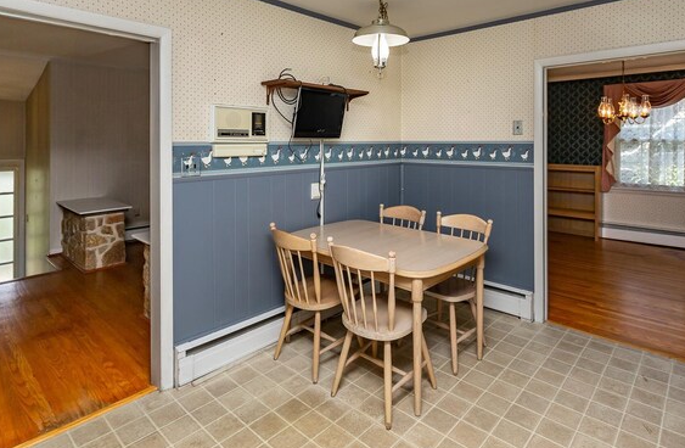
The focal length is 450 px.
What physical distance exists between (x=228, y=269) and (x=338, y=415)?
3.78ft

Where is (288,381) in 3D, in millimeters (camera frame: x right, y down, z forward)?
(-319, 936, 2655)

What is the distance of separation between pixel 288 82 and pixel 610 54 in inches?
86.3

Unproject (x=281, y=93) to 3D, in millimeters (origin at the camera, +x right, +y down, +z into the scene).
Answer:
(-430, -923, 3145)

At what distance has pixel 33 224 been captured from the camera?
590 cm

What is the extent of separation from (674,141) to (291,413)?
634 cm

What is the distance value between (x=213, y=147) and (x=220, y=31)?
0.72 meters

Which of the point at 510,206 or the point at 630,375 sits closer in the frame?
the point at 630,375

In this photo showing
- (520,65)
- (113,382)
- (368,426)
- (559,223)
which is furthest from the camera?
(559,223)

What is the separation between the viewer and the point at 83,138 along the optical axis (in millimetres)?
5548

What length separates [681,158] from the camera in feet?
19.7

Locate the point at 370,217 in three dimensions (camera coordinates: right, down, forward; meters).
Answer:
(0.25, -0.06, 4.02)

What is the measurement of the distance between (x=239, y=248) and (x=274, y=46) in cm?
140

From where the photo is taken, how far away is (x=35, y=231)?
582cm

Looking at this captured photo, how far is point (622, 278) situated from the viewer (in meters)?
4.76

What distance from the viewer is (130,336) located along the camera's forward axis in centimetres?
322

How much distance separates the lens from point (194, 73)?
2593 mm

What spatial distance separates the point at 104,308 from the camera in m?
3.75

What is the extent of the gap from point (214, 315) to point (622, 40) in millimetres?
3245

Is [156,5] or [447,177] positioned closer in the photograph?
[156,5]

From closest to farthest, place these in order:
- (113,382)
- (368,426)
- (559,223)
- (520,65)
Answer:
1. (368,426)
2. (113,382)
3. (520,65)
4. (559,223)

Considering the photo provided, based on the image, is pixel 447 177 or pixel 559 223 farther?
pixel 559 223

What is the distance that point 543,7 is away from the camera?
3.28 metres
